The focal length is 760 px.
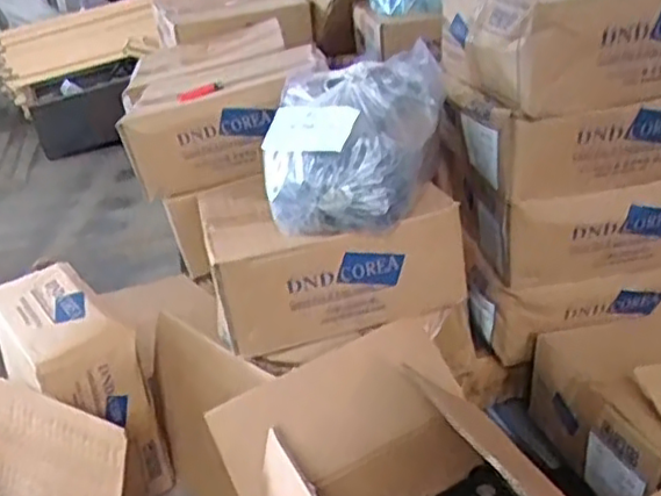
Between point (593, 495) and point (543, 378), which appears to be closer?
point (593, 495)

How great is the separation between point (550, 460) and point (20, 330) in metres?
0.779

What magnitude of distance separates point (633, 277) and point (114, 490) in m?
0.719

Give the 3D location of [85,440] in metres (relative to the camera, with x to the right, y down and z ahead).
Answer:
(-0.307, 0.241, 0.950)

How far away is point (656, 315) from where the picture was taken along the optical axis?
3.527 ft

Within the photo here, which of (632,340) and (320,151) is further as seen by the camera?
(632,340)

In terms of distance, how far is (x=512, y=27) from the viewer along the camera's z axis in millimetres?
986

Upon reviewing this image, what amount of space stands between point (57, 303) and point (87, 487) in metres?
0.309

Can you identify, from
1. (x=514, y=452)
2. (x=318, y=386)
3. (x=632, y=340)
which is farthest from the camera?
(x=632, y=340)

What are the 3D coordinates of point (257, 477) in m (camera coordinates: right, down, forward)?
(-0.089, 0.280, 0.929)

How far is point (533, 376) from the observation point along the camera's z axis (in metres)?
1.116

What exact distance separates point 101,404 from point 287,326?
28.3cm

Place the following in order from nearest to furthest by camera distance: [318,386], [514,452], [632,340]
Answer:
[514,452] < [318,386] < [632,340]

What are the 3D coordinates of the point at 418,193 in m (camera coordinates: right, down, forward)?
(0.126, -0.078, 1.095)

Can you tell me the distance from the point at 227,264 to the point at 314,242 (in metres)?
0.112

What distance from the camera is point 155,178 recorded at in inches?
48.83

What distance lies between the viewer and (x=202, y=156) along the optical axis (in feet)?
3.991

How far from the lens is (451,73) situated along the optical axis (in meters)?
1.227

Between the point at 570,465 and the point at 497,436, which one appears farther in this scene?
the point at 570,465

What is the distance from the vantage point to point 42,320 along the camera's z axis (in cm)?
110.9

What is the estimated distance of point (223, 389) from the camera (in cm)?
104.8

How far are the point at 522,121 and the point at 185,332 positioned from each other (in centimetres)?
56.8

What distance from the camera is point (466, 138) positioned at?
1132 millimetres
